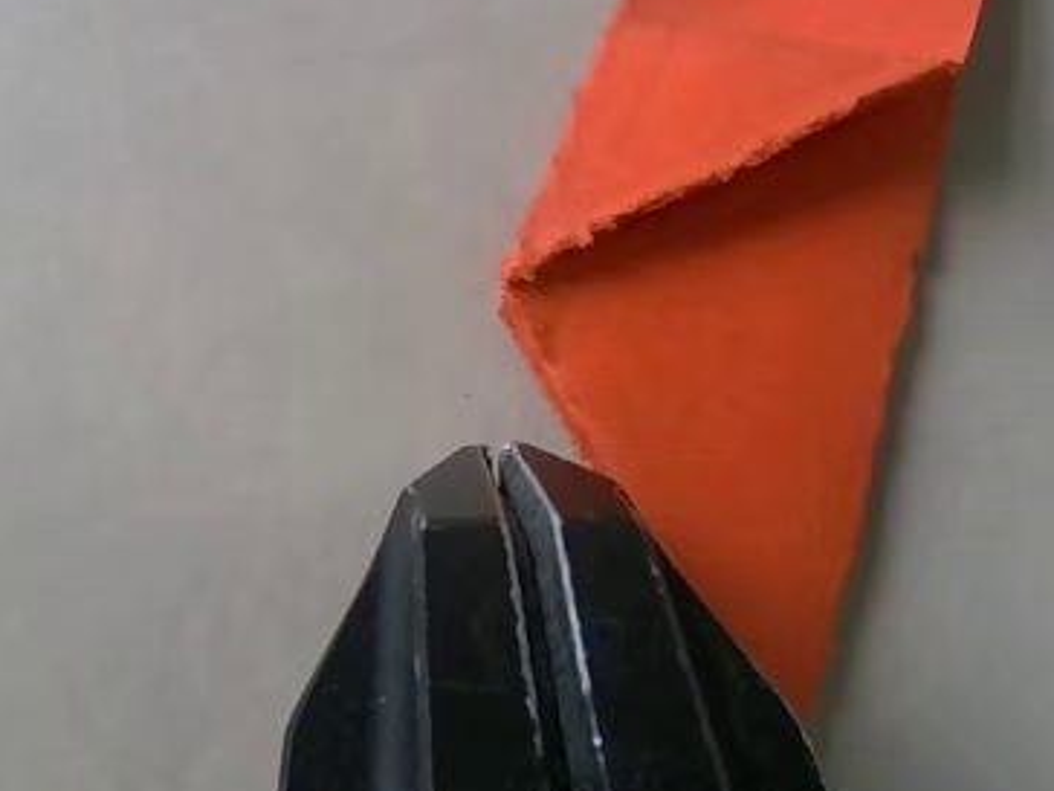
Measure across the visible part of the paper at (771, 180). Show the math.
Physical size ≈ 3.8 cm
Edges: (566, 132), (930, 218)
Size in pixels = √((930 - 566)² + (218 - 132)²) = 374 px
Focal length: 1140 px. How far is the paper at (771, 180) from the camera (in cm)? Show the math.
Distance from the camera = focal length × physical size / size in pixels = 1140 × 3.8 / 374 = 11.6 cm
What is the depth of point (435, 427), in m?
0.112
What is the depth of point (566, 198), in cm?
11.9
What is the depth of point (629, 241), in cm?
11.4
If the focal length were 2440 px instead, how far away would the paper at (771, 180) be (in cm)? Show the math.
Distance from the camera = focal length × physical size / size in pixels = 2440 × 3.8 / 374 = 24.8 cm
